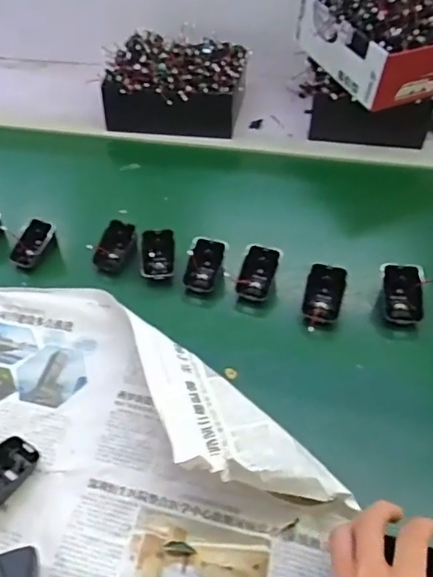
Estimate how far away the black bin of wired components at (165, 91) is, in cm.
93.3
